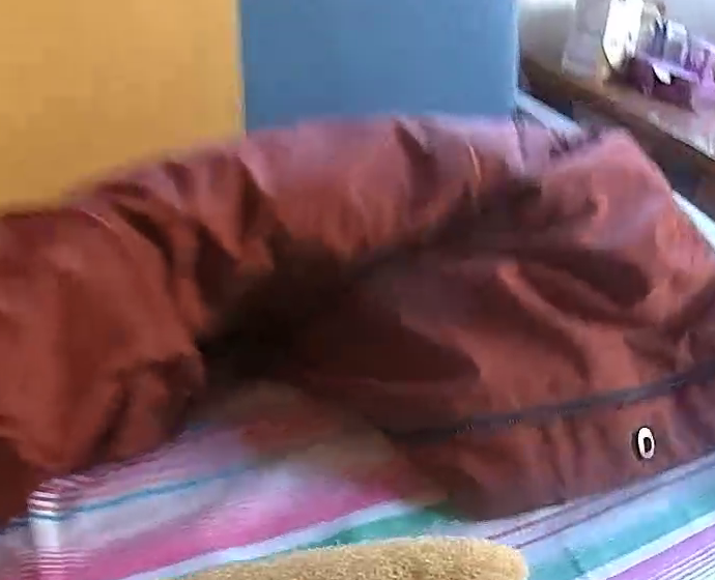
Give the pixel coordinates of the dark red jacket.
=> 253,324
